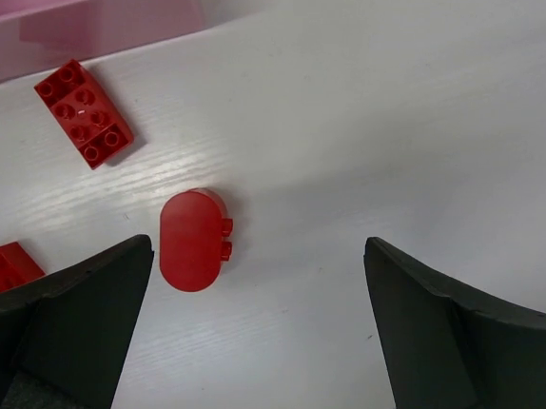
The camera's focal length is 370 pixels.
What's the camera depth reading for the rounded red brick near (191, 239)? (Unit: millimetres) The camera is 225 mm from the rounded red brick near (191, 239).
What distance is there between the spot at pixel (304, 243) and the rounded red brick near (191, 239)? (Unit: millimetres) It's about 80 mm.
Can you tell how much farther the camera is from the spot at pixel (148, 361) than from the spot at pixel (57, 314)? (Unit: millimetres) 182 mm more distance.
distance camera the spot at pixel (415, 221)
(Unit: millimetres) Roughly 260 mm.
